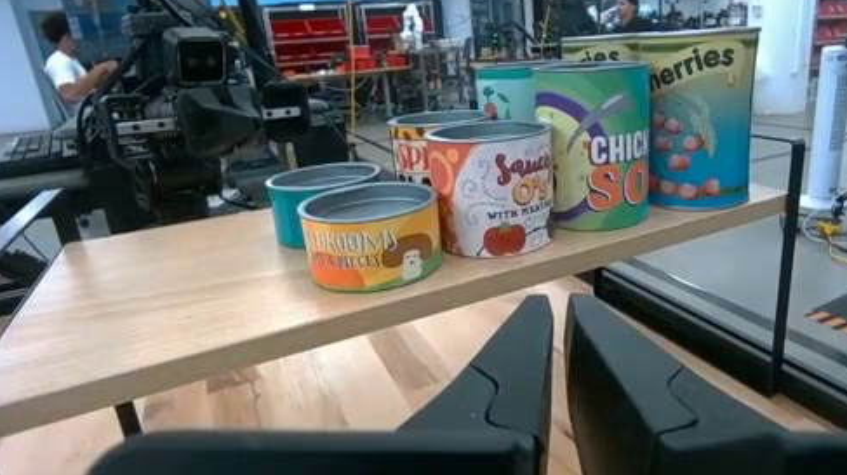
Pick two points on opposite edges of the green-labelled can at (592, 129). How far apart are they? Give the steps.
True size ≈ 8.7 cm
Edge pixels: (592, 63), (592, 228)
Size in pixels = 228 - 63 = 165 px
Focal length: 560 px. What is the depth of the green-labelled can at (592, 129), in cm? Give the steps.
Depth = focal length * true size / size in pixels = 560 * 8.7 / 165 = 29.5 cm
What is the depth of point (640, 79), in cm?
29.4
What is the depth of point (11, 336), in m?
0.229
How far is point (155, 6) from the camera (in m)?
0.561
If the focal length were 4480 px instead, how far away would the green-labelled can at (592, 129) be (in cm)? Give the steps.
Depth = focal length * true size / size in pixels = 4480 * 8.7 / 165 = 236.2 cm
